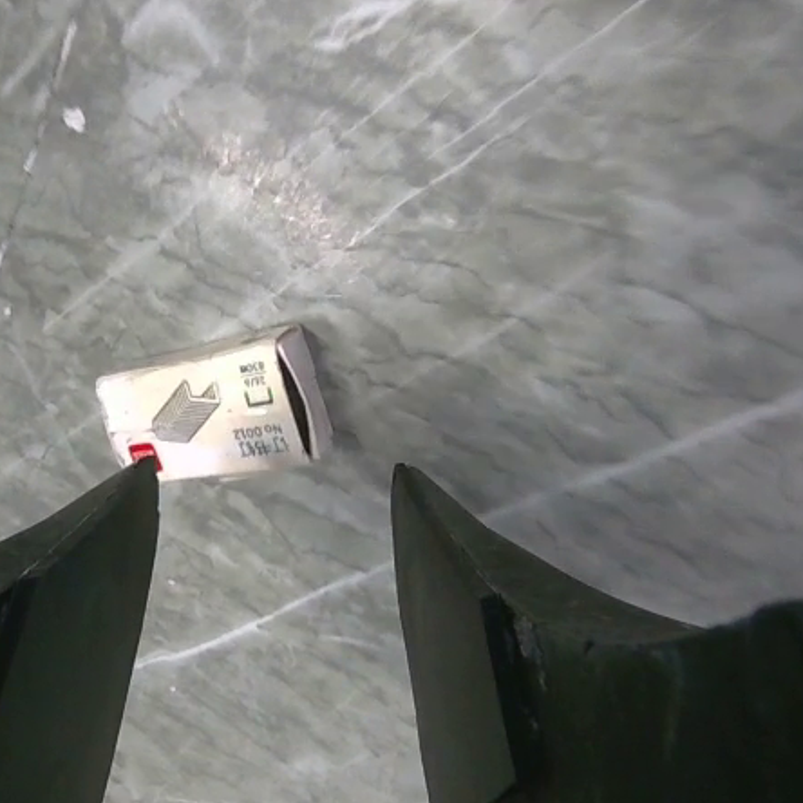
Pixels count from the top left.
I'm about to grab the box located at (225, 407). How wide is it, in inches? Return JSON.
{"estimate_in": 1.3}
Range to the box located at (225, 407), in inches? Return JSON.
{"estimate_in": 6.7}
